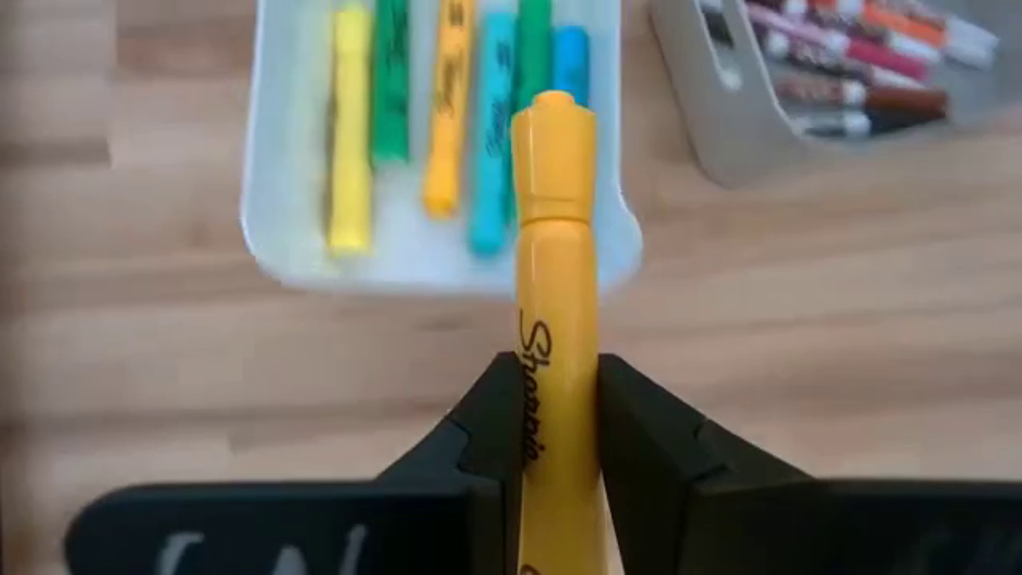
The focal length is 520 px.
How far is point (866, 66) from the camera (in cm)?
27.2
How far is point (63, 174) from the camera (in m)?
0.25
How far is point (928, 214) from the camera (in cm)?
28.1
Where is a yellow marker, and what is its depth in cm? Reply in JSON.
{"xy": [550, 240], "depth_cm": 9.7}
